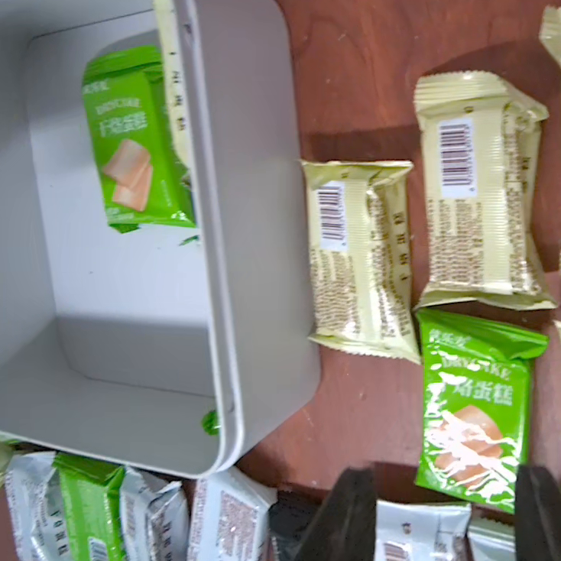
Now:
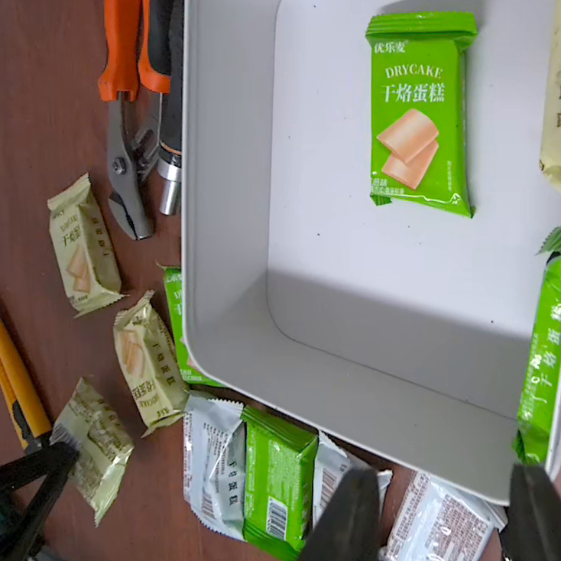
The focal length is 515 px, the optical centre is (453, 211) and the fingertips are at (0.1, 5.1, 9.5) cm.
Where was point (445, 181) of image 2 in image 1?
[164, 199]
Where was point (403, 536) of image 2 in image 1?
[198, 541]
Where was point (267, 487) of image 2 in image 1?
[85, 527]
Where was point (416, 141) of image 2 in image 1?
[134, 167]
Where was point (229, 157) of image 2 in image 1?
out of view
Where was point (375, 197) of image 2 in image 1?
[116, 226]
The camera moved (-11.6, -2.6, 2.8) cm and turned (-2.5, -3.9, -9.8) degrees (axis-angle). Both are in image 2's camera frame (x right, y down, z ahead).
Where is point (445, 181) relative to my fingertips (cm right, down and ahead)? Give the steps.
Match in image 1: (164, 199)
Lens distortion: small
Corrected for the turn = (164, 199) rotated by (2.5, 3.9, 9.8) degrees = (215, 133)
Parallax in x = 215 - 445 = -230 px
Pixels from centre = 215 - 453 = -238 px
Depth = (focal length · move right - pixels from centre · move ahead) / parallax = (515 · (-11.6) - (-238) · 2.8) / (-230) = (-5974 - (-666.4)) / (-230) = -5307.6 / (-230) = 23.1 cm
Right of the camera = (x - centre x) · depth / focal length = (445 - 453) · 23.1 / 515 = -0.4 cm
Down from the camera = (y - centre y) · depth / focal length = (181 - 211) · 23.1 / 515 = -1.3 cm
Offset = (right, down, depth) - fingertips = (-0.4, -1.3, 23.1) - (0.1, 5.1, 9.5) = (-0.5, -6.4, 13.6) cm
Between the fingers? no
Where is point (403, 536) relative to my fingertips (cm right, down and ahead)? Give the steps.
Match in image 1: (198, 541)
Lens distortion: small
Corrected for the turn = (198, 541) rotated by (2.5, 3.9, 9.8) degrees = (199, 458)
Parallax in x = 199 - 403 = -204 px
Pixels from centre = 199 - 453 = -254 px
Depth = (focal length · move right - pixels from centre · move ahead) / parallax = (515 · (-11.6) - (-254) · 2.8) / (-204) = (-5974 - (-711.2)) / (-204) = -5262.8 / (-204) = 25.8 cm
Right of the camera ≈ -2.5 cm
Down from the camera ≈ 15.2 cm
Offset = (right, down, depth) - fingertips = (-2.5, 15.2, 25.8) - (0.1, 5.1, 9.5) = (-2.6, 10.1, 16.3) cm
Between the fingers? no
